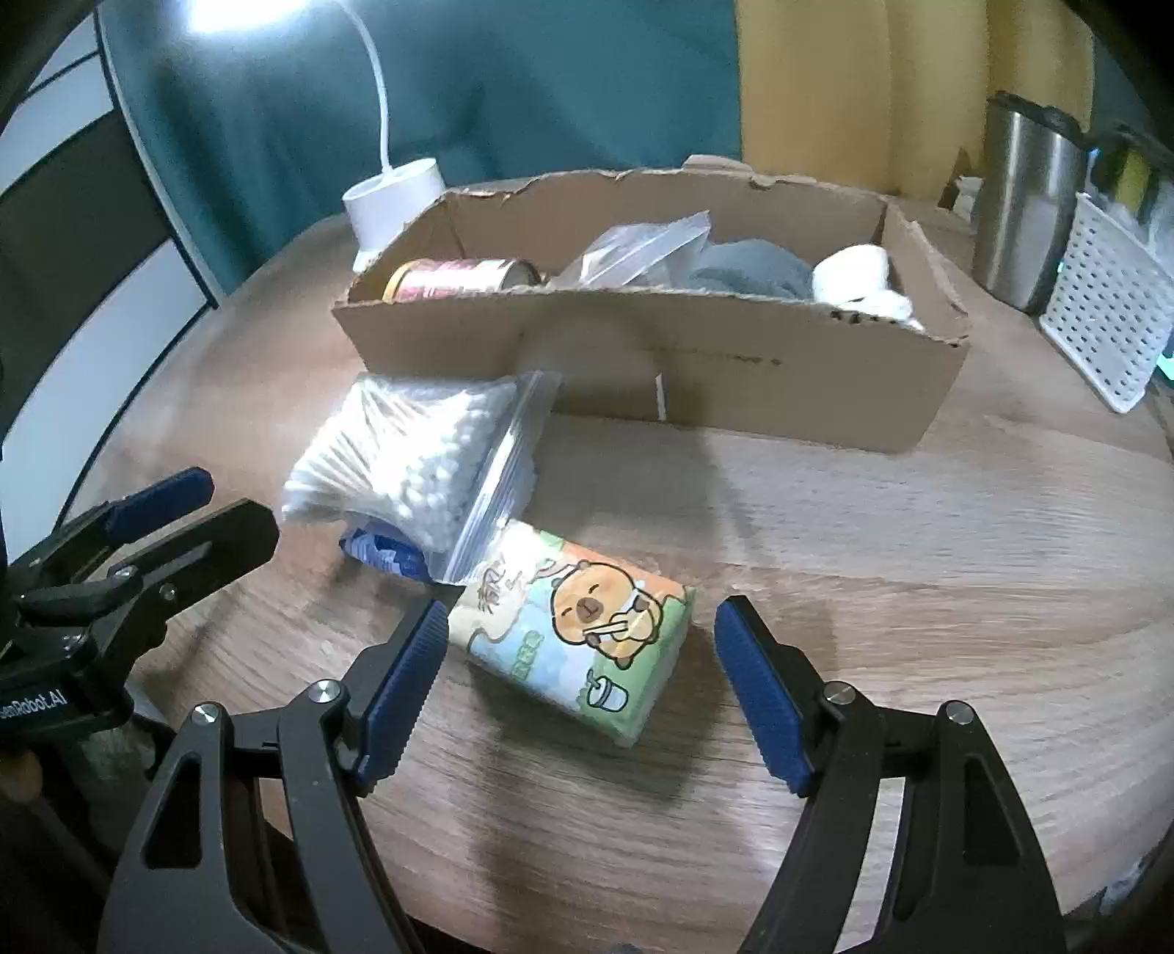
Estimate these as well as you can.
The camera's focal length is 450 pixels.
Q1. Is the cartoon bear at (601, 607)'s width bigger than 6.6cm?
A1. no

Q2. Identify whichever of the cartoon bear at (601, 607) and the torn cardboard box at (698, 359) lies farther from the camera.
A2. the torn cardboard box

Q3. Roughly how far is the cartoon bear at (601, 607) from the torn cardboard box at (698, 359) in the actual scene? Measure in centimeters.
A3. 9cm

